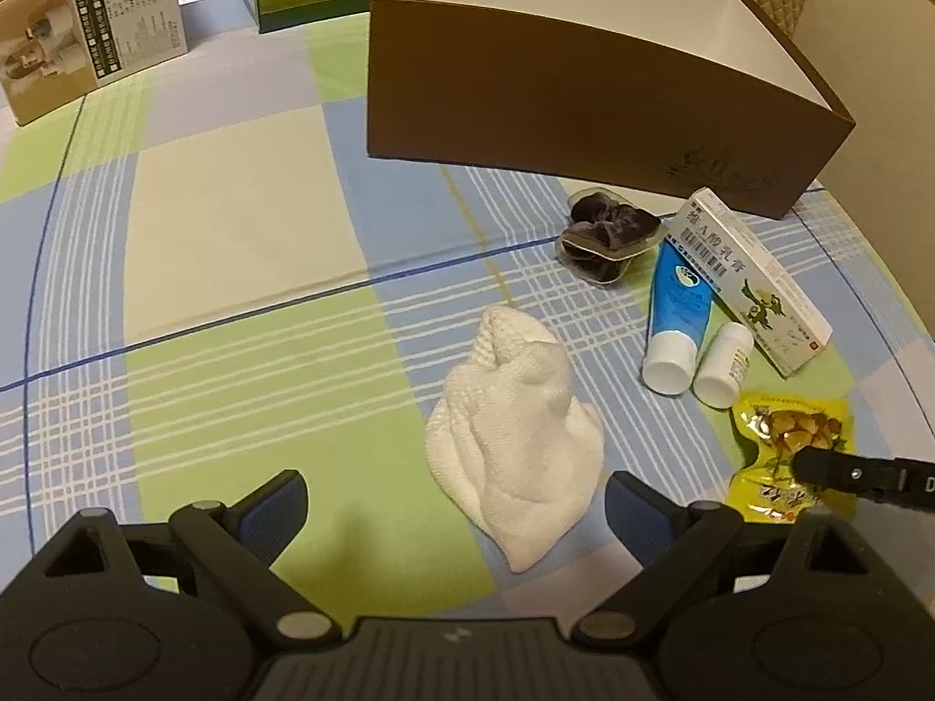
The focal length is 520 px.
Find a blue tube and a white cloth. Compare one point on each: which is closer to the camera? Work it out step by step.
Blue tube: at (681, 293), depth ≈ 30.0 cm
White cloth: at (512, 447), depth ≈ 20.1 cm
Depths: 20.1 < 30.0
Closer: white cloth
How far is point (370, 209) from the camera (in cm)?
31.2
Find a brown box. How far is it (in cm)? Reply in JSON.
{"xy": [554, 52], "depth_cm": 25.8}
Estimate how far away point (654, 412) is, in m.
0.270
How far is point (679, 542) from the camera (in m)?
0.081
